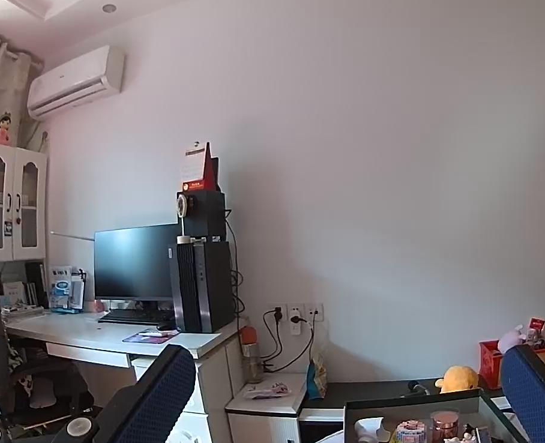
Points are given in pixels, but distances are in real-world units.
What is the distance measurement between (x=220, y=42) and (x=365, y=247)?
4.515 feet

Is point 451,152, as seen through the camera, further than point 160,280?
No

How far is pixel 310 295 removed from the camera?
5.511ft

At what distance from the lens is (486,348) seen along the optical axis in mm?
1359

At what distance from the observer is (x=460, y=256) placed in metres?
1.509

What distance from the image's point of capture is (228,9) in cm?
192.9

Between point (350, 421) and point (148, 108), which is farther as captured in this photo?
point (148, 108)

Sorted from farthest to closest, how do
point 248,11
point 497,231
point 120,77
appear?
point 120,77, point 248,11, point 497,231

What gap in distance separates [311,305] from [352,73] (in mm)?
1144

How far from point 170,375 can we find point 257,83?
1897 millimetres

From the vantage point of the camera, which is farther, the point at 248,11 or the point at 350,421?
the point at 248,11

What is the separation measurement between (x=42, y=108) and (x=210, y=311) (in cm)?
193.4

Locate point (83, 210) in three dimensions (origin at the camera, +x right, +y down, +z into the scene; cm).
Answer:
(-118.8, -8.1, 209.7)

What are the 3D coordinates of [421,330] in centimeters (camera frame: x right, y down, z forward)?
(66.4, 49.8, 153.2)

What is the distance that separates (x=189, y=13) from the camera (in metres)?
2.002

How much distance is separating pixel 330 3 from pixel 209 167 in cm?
111.5

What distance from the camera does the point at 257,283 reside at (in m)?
1.750

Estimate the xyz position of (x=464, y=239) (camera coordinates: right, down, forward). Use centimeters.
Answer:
(86.3, 7.8, 150.9)

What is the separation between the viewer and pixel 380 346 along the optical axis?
1576 millimetres

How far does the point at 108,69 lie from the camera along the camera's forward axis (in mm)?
1976

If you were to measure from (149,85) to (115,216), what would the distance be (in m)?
0.780

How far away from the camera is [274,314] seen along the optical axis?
1708 mm

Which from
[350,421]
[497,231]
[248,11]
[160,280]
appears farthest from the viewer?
[248,11]
